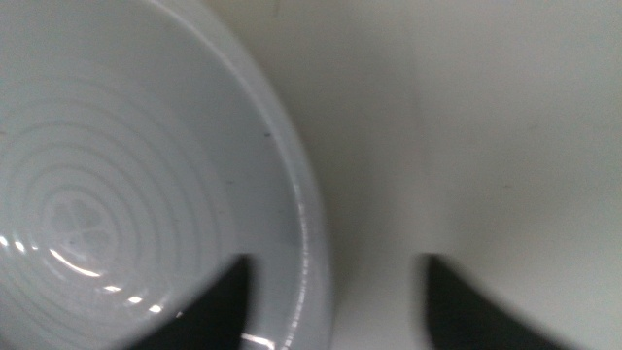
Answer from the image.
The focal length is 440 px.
hand-frame displacement to the white bowl located at 158,184: 56 millimetres left / 18 millimetres up / 32 millimetres forward
